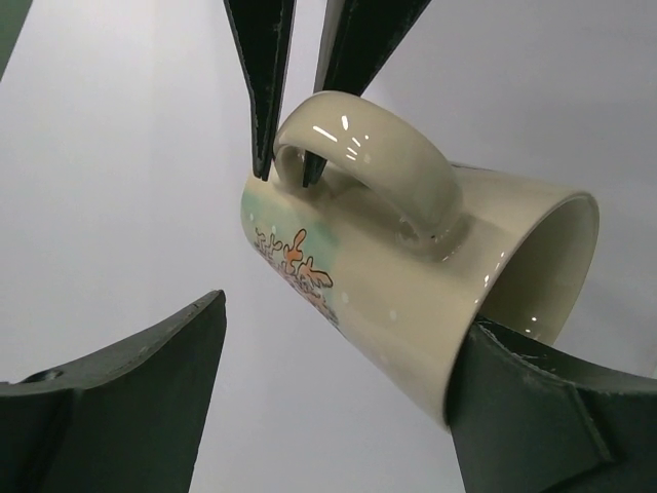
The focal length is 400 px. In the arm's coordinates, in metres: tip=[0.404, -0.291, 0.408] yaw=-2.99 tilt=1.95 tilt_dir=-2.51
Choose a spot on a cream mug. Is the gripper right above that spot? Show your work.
Cream mug: at (407, 243)
Where the gripper would land: (327, 297)
Gap right in the image ≈ 0.022 m
Gap up in the image ≈ -0.029 m, ignoring height (the point only appears above the landing spot because of the viewpoint)
Image right, in the arm's axes = (cos(yaw), sin(yaw)) = (cos(-2.99), sin(-2.99)) = (-0.989, -0.151)
Image up, in the arm's axes = (-sin(yaw), cos(yaw)) = (0.151, -0.989)
Move = gap right × image right + gap up × image up = 0.022 × (-0.989, -0.151) + (-0.029) × (0.151, -0.989) = (-0.026, 0.025) m
Target = tip + move = (0.404, -0.291) + (-0.026, 0.025) = (0.378, -0.266) m
Distance to move = √((-0.026)² + 0.025²) = 0.036 m
Lined up (within 0.02 m)? 0.036 ≥ 0.02, so no
